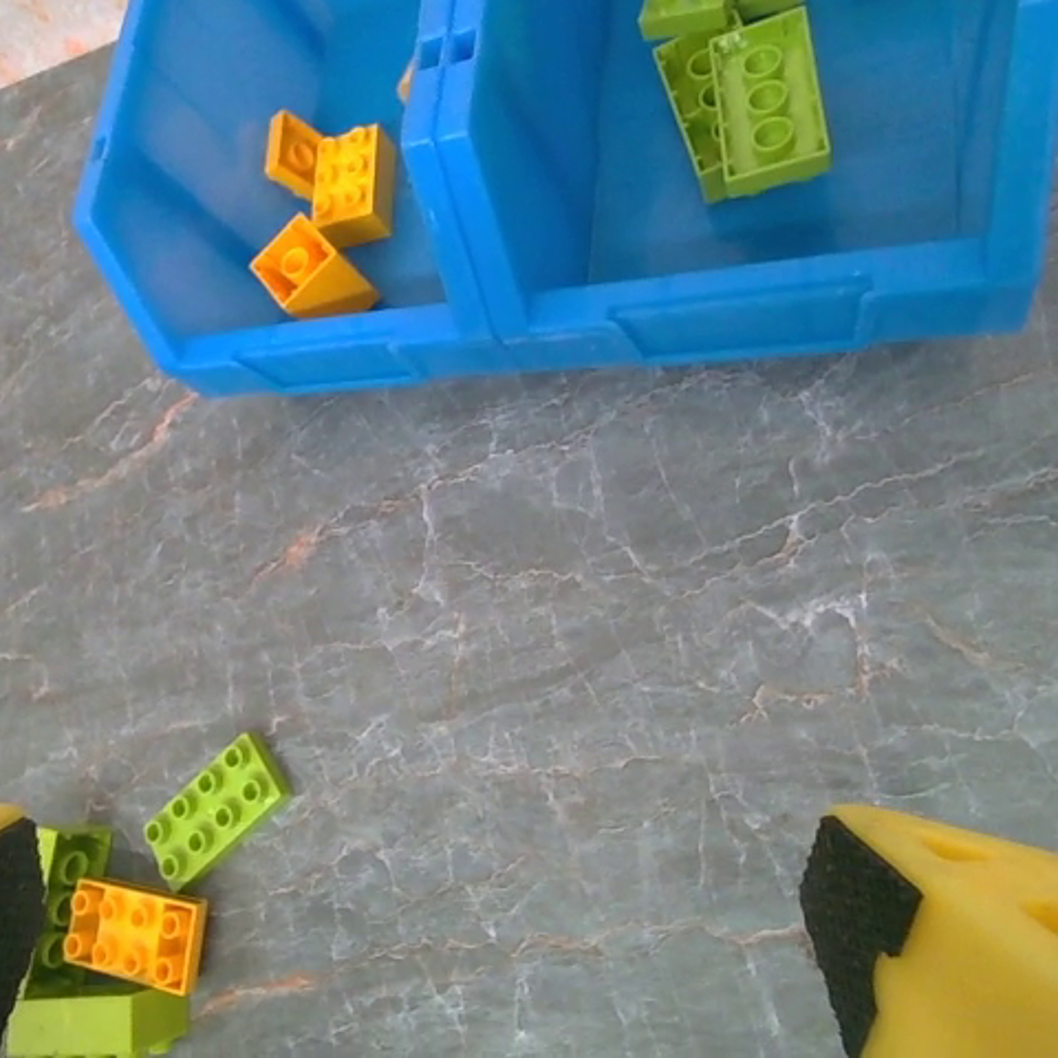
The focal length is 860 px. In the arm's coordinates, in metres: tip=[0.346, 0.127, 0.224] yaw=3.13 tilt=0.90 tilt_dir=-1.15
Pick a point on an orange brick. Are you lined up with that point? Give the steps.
Orange brick: pixel (135, 933)
Going straight down, the gripper lands at: (732, 830)
Gap right in the picture ≈ -0.223 m
Gap up in the picture ≈ -0.039 m
Picture right, in the arm's axes = (cos(yaw), sin(yaw)) = (cos(3.13), sin(3.13)) = (-1.000, 0.012)
Picture up, in the arm's axes = (-sin(yaw), cos(yaw)) = (-0.012, -1.000)
Move = gap right · picture right + gap up · picture up = -0.223 · (-1.000, 0.012) + (-0.039) · (-0.012, -1.000) = (0.223, 0.036) m
Target = tip + move = (0.346, 0.127) + (0.223, 0.036) = (0.569, 0.163) m
Length of the move = √(0.223² + 0.036²) = 0.226 m
Lined up (within 0.02 m)? 0.226 ≥ 0.02, so no
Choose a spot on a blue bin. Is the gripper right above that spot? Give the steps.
Blue bin: pixel (369, 355)
Going straight down, the gripper lands at: (732, 830)
Gap right in the picture ≈ -0.104 m
Gap up in the picture ≈ 0.170 m
Picture right, in the arm's axes = (cos(yaw), sin(yaw)) = (cos(3.13), sin(3.13)) = (-1.000, 0.012)
Picture up, in the arm's axes = (-sin(yaw), cos(yaw)) = (-0.012, -1.000)
Move = gap right · picture right + gap up · picture up = -0.104 · (-1.000, 0.012) + 0.170 · (-0.012, -1.000) = (0.102, -0.171) m
Target = tip + move = (0.346, 0.127) + (0.102, -0.171) = (0.448, -0.044) m
Length of the move = √(0.102² + (-0.171)²) = 0.199 m
Lined up (within 0.02 m)? 0.199 ≥ 0.02, so no
